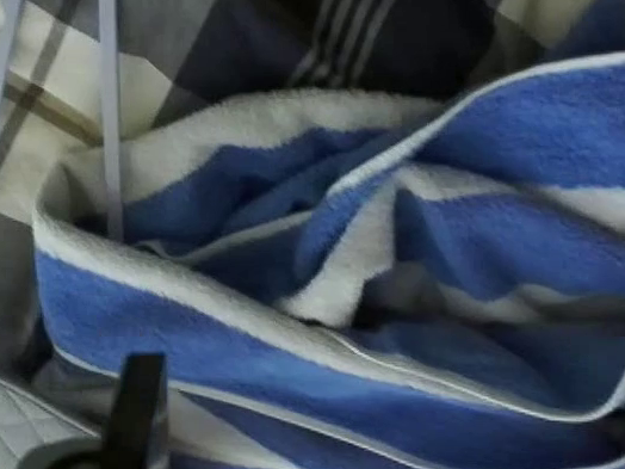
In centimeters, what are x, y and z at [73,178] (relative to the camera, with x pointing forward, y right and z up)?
(55.6, -15.5, 3.6)

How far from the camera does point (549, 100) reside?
0.446 m

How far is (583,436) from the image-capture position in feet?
1.728

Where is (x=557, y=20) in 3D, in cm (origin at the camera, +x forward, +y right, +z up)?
(49.8, 13.3, 11.6)

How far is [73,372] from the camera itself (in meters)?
0.575

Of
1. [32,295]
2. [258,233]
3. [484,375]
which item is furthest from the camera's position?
[32,295]

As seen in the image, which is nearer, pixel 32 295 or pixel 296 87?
pixel 296 87

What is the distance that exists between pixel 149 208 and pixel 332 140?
0.398ft

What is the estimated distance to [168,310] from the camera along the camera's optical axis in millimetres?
517

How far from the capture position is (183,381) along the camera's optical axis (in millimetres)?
539

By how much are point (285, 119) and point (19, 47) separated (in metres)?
0.173

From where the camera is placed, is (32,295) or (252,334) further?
(32,295)

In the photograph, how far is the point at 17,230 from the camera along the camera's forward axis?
1.928 feet

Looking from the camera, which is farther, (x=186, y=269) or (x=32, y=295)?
(x=32, y=295)

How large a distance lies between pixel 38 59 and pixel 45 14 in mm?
29

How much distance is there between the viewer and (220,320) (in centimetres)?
51.0

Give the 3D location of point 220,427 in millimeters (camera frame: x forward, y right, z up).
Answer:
(559, -60, -126)

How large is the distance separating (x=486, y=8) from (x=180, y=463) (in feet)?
1.122

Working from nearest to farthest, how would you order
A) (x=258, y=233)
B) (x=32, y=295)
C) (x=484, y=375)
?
1. (x=484, y=375)
2. (x=258, y=233)
3. (x=32, y=295)

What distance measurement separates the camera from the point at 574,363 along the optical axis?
0.497m

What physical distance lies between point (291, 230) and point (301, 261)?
0.093ft

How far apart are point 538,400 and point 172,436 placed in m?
0.234

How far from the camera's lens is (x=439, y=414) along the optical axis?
0.526m
